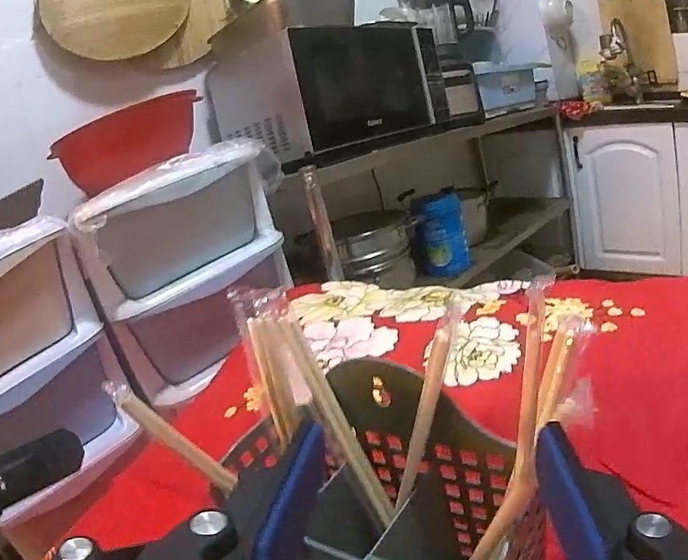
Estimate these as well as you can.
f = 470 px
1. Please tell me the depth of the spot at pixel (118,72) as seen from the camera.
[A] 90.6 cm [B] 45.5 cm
A
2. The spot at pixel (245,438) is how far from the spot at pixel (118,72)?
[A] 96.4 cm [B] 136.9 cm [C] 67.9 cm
A
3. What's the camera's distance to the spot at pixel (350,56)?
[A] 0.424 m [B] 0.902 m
B
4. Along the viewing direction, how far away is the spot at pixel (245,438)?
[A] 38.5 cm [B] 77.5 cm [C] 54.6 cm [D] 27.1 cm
D
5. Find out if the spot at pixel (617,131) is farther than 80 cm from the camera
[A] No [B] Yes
B
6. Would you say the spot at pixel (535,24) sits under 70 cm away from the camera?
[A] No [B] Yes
A
